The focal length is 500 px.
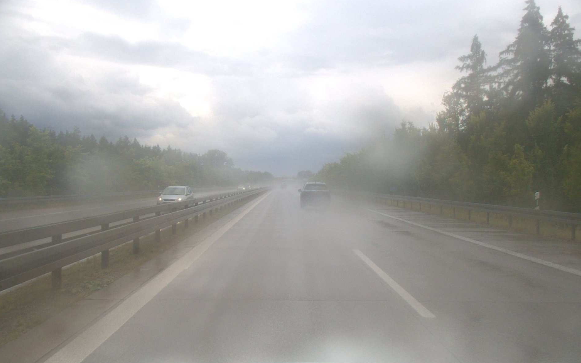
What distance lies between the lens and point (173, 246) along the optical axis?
38.4 feet

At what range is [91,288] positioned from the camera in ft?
23.2

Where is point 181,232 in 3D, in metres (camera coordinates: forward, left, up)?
(15.58, 3.42, -1.50)

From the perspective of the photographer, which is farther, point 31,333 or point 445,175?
point 445,175

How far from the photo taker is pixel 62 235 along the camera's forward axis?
7.22 m

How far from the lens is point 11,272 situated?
5345 millimetres

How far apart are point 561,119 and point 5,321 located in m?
23.0

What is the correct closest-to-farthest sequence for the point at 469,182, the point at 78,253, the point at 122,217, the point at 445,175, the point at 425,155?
the point at 78,253, the point at 122,217, the point at 469,182, the point at 445,175, the point at 425,155

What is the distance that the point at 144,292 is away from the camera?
6885 mm

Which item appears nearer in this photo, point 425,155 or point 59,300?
point 59,300

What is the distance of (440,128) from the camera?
37375 mm

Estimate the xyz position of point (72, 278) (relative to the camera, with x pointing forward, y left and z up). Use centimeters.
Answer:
(802, 350, -149)

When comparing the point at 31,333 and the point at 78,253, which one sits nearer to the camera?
the point at 31,333

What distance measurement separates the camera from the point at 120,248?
42.1 ft

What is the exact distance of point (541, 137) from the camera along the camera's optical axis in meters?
22.4

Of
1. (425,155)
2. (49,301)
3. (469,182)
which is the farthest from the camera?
(425,155)

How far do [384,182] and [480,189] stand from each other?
12.3 meters

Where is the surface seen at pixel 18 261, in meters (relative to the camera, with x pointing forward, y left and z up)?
(5.51, 2.99, -0.84)

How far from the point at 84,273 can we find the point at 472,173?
83.8 ft

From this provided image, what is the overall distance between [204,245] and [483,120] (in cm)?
2271

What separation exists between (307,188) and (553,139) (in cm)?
1200

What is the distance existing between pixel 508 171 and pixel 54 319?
84.1ft

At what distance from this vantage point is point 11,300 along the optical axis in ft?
22.5
